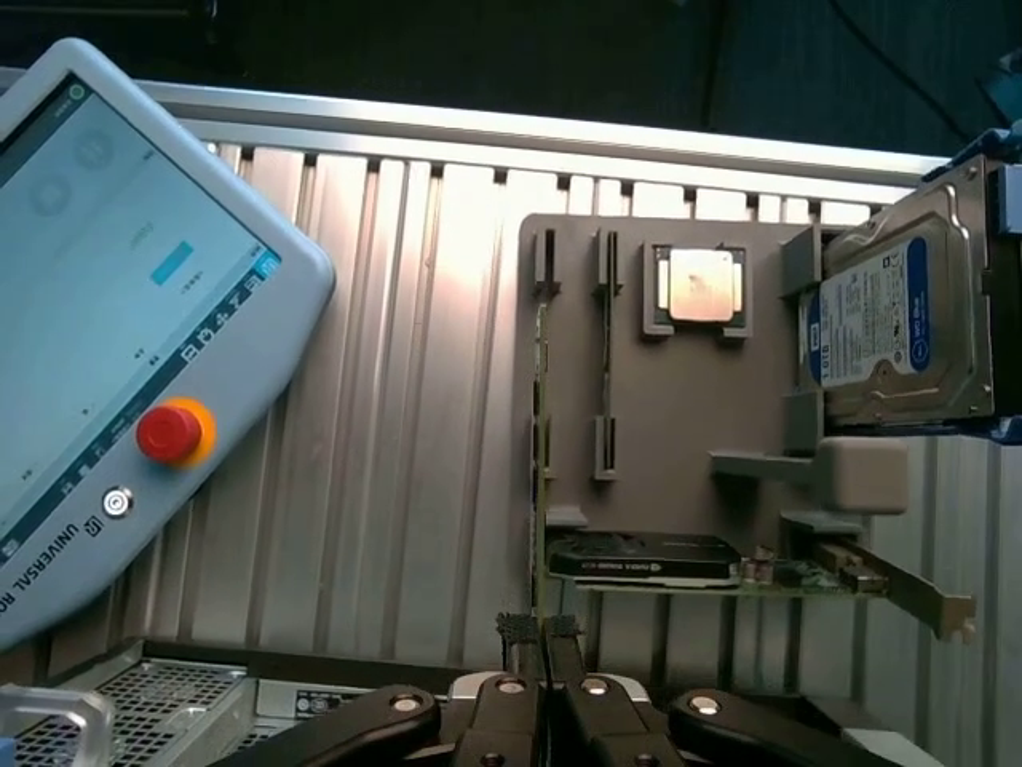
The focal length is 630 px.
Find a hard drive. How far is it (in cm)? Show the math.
Position in the image: (906, 323)
Edge pixels: (900, 201), (917, 424)
Span in pixels = √((917 − 900)² + (424 − 201)²) = 224 px
Actual span ≈ 10.1 cm
Distance = focal length × actual span / span in pixels = 630 × 10.1 / 224 = 28.4 cm
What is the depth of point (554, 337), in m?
0.377
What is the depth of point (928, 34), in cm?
137.2
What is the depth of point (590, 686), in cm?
11.0
